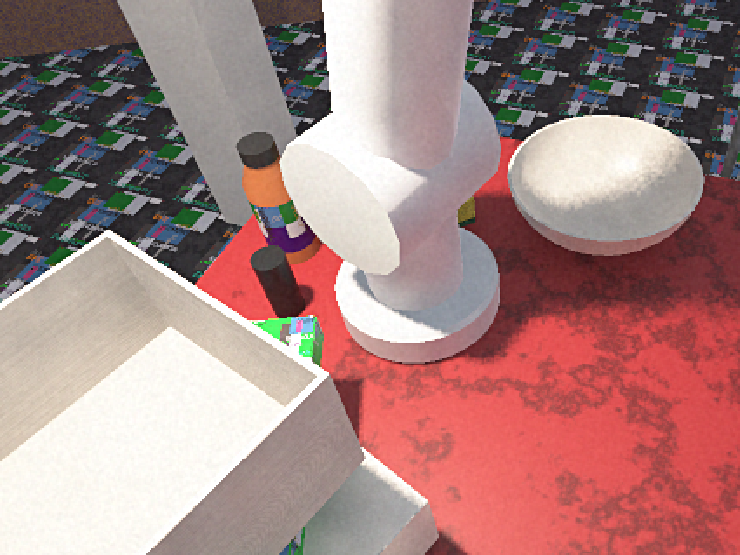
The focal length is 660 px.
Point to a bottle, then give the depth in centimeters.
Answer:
(274,199), 57.8 centimeters

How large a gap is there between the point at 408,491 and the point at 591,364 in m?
0.193

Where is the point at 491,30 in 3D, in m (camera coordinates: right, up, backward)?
(0.450, 0.888, -2.421)

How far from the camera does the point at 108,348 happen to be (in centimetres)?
46.0

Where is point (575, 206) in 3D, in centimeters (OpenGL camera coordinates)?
(19.7, 6.9, -61.4)

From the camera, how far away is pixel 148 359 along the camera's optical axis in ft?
1.547

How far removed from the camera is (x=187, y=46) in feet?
4.922

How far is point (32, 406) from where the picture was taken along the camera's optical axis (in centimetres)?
43.8

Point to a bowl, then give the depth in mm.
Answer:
(605, 183), 626 mm

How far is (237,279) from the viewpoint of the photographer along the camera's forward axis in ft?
2.080

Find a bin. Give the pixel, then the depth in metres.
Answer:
(96, 468), 0.420 metres

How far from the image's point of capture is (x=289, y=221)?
0.598m

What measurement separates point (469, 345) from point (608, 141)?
0.860ft

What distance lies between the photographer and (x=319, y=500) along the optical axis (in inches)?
14.60

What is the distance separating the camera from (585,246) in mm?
525
